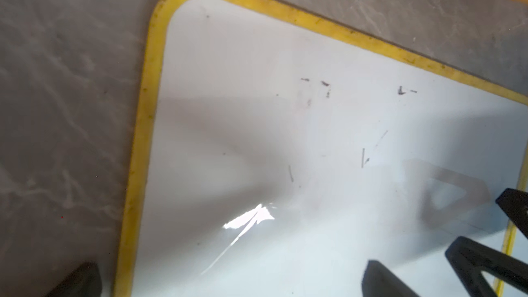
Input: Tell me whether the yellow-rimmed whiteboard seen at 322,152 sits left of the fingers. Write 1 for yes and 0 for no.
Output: 0
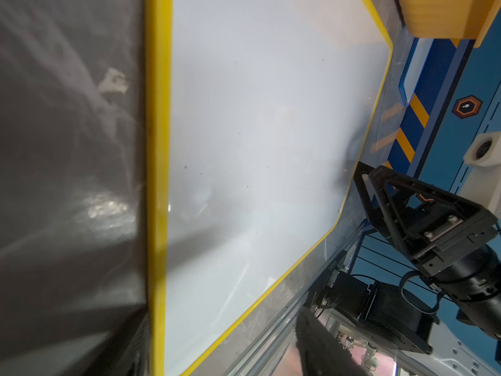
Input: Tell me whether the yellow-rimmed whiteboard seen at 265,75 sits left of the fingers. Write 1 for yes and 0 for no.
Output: 0
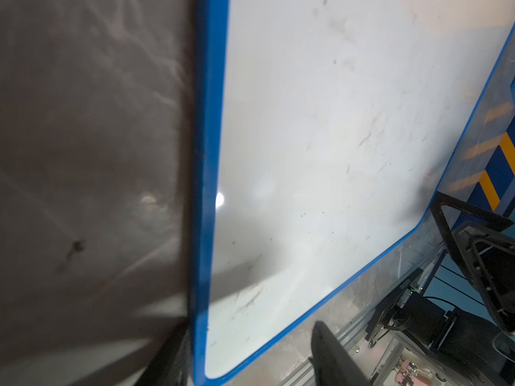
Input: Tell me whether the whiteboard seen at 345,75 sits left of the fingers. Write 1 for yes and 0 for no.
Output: 0
